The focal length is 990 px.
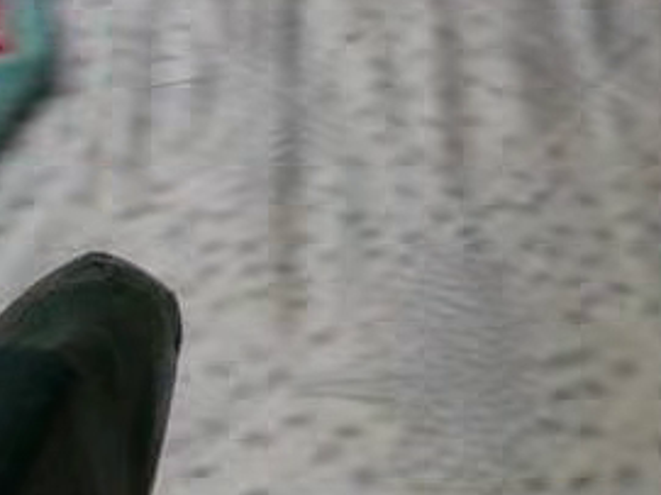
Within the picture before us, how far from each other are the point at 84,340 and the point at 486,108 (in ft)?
1.230

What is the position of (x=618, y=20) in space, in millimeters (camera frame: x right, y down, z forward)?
(138, -108, 468)

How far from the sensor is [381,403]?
36.6 cm

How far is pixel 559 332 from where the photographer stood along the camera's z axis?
0.382 metres

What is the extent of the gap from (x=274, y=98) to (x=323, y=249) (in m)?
0.079

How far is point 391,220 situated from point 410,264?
22mm

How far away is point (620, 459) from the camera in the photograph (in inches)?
14.01

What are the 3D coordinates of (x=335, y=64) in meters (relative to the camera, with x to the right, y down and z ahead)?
(0.003, -0.081, 0.449)

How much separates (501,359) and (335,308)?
6.7 centimetres

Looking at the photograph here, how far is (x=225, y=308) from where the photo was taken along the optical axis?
385 mm

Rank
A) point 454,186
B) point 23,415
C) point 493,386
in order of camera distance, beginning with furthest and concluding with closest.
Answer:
point 454,186 > point 493,386 > point 23,415

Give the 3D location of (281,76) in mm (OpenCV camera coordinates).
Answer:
(-21, -75, 445)

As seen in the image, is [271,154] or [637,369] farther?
[271,154]

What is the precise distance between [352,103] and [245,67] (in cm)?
5.1

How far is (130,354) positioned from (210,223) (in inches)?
12.58

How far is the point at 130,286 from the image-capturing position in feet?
0.314

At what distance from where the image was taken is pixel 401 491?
1.148 ft

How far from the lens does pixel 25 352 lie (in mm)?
75

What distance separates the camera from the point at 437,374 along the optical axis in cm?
37.2

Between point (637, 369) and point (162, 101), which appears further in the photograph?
point (162, 101)

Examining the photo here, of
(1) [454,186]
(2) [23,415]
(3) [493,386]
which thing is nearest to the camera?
(2) [23,415]

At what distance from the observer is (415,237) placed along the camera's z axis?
40.3 cm

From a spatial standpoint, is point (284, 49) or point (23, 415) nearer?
point (23, 415)
